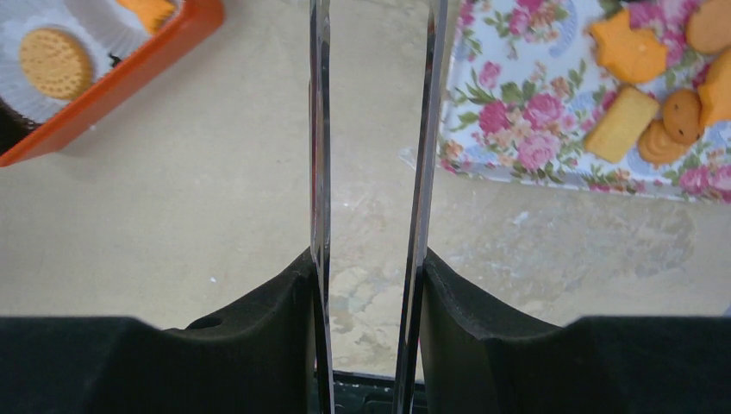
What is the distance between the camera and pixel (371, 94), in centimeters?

29.7 cm from the camera.

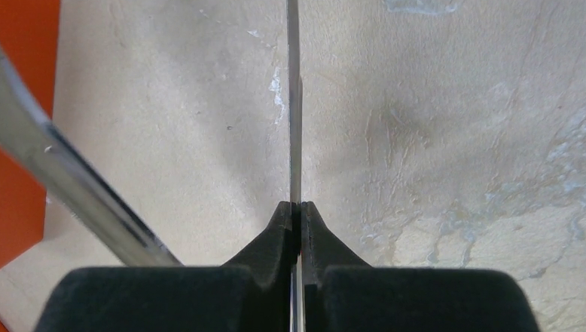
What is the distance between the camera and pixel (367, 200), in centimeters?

19.1 cm from the camera.

